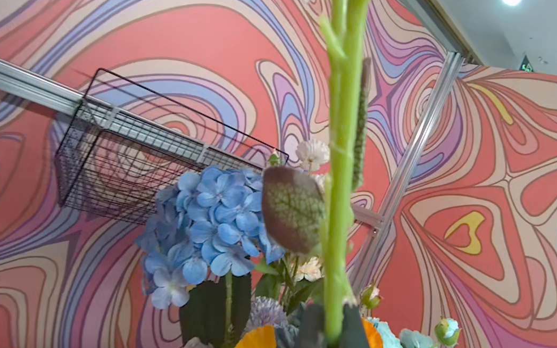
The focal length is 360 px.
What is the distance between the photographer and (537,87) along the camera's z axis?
0.77m

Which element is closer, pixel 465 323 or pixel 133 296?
pixel 133 296

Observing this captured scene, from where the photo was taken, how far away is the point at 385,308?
0.96m

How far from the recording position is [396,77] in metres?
0.89

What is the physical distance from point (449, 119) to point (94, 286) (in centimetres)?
87.9

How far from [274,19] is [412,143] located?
0.54 m

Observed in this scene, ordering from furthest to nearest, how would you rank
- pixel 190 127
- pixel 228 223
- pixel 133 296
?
pixel 133 296 → pixel 190 127 → pixel 228 223

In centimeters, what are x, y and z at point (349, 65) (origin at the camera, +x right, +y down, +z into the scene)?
(1.4, -2.0, 6.7)

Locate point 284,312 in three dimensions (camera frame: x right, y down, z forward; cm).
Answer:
(1.3, 16.4, 49.3)

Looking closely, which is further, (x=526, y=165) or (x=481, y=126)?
(x=481, y=126)

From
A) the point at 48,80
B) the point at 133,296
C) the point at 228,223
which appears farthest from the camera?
the point at 133,296

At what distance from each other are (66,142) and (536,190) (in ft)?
2.95

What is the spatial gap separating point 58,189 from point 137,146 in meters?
0.12

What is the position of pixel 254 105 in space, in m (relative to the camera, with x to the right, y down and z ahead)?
(-0.043, -0.131, 0.717)

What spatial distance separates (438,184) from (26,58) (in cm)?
88.0

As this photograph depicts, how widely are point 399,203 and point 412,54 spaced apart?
0.39 m

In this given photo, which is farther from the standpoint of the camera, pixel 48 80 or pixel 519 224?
pixel 519 224

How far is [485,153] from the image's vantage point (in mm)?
836

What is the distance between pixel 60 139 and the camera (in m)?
0.57

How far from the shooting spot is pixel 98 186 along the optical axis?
2.046ft

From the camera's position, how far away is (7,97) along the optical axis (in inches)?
20.61

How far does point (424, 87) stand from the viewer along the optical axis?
95.6cm

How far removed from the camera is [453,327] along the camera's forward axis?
17.49 inches
